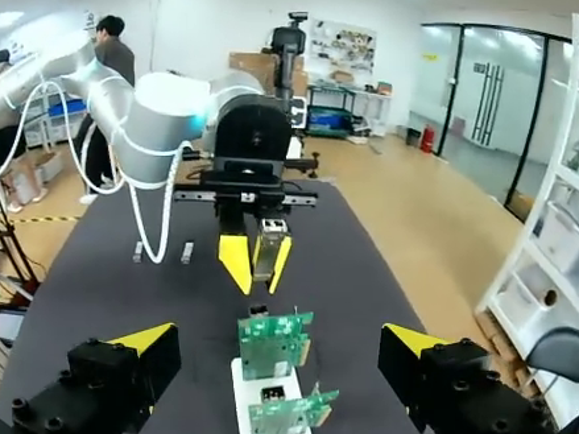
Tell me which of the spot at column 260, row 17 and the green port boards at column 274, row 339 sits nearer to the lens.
green port boards at column 274, row 339
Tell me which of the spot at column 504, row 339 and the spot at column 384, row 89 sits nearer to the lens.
spot at column 504, row 339
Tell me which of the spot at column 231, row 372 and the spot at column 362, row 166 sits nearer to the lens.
spot at column 231, row 372
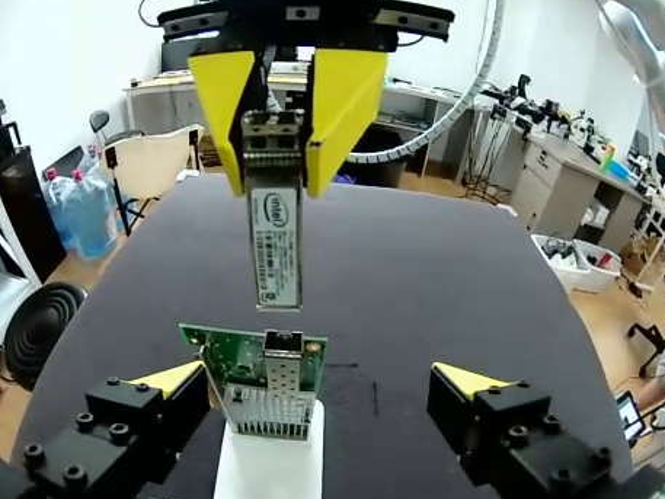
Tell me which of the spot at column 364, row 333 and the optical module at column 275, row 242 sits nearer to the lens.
optical module at column 275, row 242
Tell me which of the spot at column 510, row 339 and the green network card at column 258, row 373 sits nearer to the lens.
green network card at column 258, row 373
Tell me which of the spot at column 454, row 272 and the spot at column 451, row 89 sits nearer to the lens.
spot at column 454, row 272
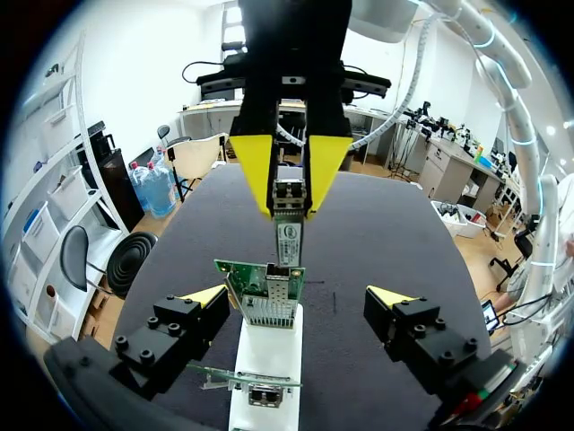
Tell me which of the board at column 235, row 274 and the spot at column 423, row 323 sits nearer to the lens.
spot at column 423, row 323
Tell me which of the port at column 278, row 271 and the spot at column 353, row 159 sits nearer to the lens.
port at column 278, row 271
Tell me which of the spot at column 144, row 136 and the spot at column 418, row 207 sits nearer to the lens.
spot at column 418, row 207
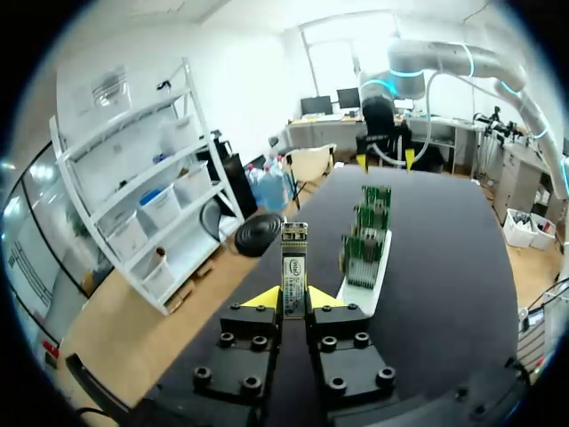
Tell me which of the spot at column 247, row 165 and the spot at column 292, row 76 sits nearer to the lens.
spot at column 247, row 165
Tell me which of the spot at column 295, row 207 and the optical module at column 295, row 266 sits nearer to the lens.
optical module at column 295, row 266
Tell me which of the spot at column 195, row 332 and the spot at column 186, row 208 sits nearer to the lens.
spot at column 195, row 332
